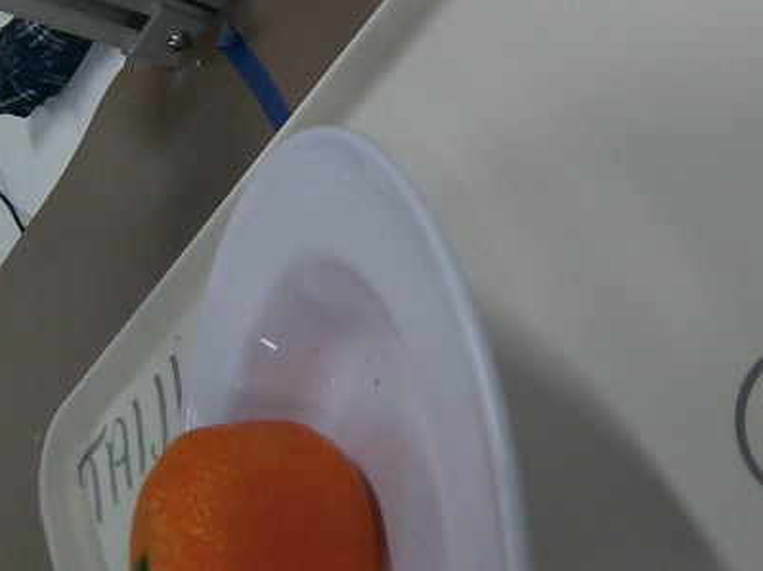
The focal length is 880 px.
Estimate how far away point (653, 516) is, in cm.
20.1
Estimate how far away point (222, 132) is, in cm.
33.7
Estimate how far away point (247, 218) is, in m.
0.237
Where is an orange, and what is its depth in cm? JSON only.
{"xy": [255, 528], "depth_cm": 20.0}
